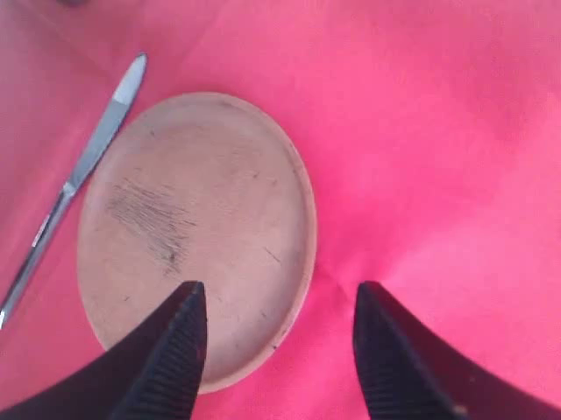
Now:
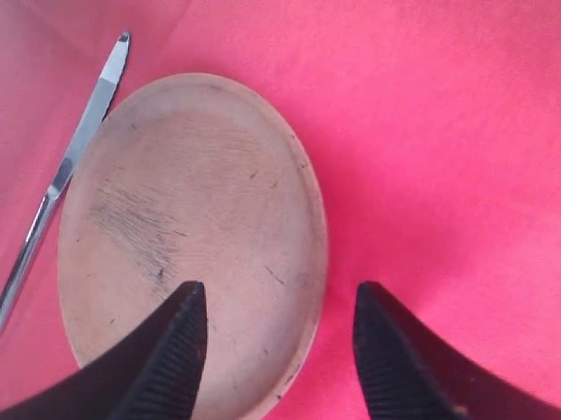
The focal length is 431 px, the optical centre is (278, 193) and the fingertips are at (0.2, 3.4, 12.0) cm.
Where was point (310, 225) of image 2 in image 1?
[303, 215]
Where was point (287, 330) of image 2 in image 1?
[282, 297]
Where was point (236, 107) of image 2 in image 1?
[243, 120]
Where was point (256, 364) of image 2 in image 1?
[255, 325]
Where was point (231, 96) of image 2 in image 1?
[239, 112]
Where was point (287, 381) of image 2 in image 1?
[281, 334]
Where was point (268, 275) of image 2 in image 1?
[266, 254]
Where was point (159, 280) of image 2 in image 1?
[171, 262]
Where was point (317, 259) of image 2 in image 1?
[308, 242]
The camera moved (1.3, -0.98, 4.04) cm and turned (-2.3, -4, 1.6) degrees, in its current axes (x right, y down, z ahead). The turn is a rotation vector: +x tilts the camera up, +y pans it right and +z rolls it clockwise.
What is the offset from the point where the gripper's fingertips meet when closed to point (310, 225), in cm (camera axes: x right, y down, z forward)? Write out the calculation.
Match in image 1: (303, 215)
Lens distortion: small
Without the rotation = (303, 215) rotated by (2.3, 4, -1.6) degrees = (334, 197)
Parallax in y = 197 - 225 = -28 px
Pixels from centre = 197 - 193 = 4 px
Depth = (focal length × move down - pixels from centre × move ahead) / parallax = (431 × (-0.98) - 4 × 4.04) / (-28) = (-422.38 - 16.16) / (-28) = -438.54 / (-28) = 15.7 cm
Right of the camera = (x - centre x) × depth / focal length = (310 - 278) × 15.7 / 431 = 1.2 cm
Down from the camera = (y - centre y) × depth / focal length = (225 - 193) × 15.7 / 431 = 1.2 cm
Offset = (right, down, depth) - fingertips = (1.2, 1.2, 15.7) - (0.2, 3.4, 12.0) = (1.0, -2.2, 3.7) cm
Between the fingers? no
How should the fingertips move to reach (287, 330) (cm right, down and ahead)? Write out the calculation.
Match in image 1: (282, 297)
Lens distortion: small
Without the rotation = (282, 297) rotated by (2.3, 4, -1.6) degrees = (315, 279)
Parallax in y = 279 - 330 = -51 px
Pixels from centre = 279 - 193 = 86 px
Depth = (focal length × move down - pixels from centre × move ahead) / parallax = (431 × (-0.98) - 86 × 4.04) / (-51) = (-422.38 - 347.44) / (-51) = -769.82 / (-51) = 15.1 cm
Right of the camera = (x - centre x) × depth / focal length = (287 - 278) × 15.1 / 431 = 0.3 cm
Down from the camera = (y - centre y) × depth / focal length = (330 - 193) × 15.1 / 431 = 4.8 cm
Offset = (right, down, depth) - fingertips = (0.3, 4.8, 15.1) - (0.2, 3.4, 12.0) = (0.1, 1.4, 3.1) cm
Between the fingers? no
